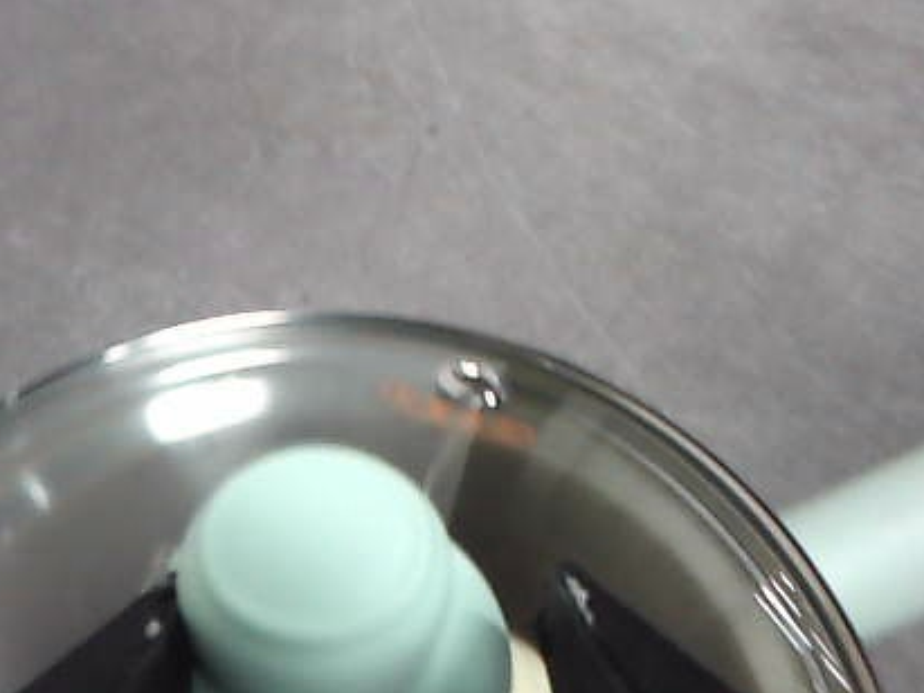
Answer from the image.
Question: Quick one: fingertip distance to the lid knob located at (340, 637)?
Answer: About 1.6 centimeters

